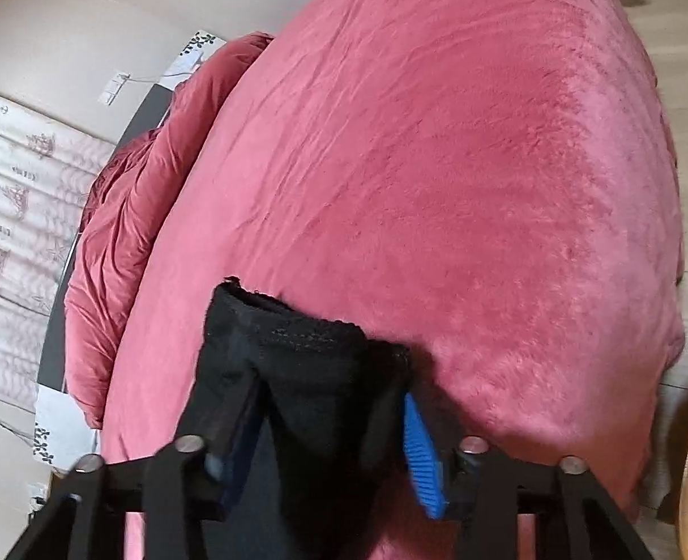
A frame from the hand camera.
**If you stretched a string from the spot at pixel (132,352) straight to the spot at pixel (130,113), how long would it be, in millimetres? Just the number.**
1707

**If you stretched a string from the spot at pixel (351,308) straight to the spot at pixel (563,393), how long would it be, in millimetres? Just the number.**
100

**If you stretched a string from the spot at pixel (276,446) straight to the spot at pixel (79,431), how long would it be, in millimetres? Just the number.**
2254

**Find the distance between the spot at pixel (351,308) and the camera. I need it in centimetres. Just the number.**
15.9

